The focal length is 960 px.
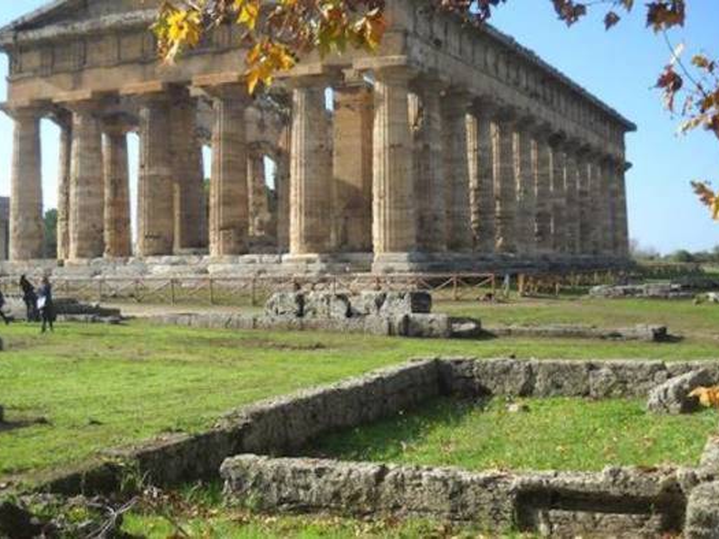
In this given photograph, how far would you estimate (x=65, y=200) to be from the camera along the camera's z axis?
1835 inches

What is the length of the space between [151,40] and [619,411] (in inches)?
1328

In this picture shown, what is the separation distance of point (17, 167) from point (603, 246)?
3985 centimetres

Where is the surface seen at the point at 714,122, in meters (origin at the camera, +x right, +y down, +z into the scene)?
(1.80, -0.75, 4.93)

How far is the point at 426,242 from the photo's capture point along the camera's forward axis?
3772 cm

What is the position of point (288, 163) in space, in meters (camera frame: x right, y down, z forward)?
(-3.78, -5.63, 50.54)

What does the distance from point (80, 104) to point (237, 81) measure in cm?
929

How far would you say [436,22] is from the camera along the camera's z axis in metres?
38.0

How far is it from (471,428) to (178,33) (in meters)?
7.07

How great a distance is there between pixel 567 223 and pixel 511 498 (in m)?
53.9

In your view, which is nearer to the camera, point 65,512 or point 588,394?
point 65,512

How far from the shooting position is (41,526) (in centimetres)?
532

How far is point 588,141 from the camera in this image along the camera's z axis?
203 ft

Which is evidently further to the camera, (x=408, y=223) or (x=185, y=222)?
(x=185, y=222)

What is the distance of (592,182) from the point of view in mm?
65213

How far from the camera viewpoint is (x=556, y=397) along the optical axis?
12724 mm

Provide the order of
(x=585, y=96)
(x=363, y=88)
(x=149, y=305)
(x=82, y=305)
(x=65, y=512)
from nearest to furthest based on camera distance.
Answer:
(x=65, y=512) < (x=82, y=305) < (x=149, y=305) < (x=363, y=88) < (x=585, y=96)

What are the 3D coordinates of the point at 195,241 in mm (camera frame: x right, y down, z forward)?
(-7661, -1309, 44261)

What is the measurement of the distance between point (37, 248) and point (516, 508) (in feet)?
138

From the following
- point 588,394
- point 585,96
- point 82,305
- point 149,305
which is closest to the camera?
point 588,394

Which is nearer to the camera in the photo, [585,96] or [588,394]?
[588,394]

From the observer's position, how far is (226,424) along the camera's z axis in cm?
848

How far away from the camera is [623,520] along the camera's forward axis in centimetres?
633
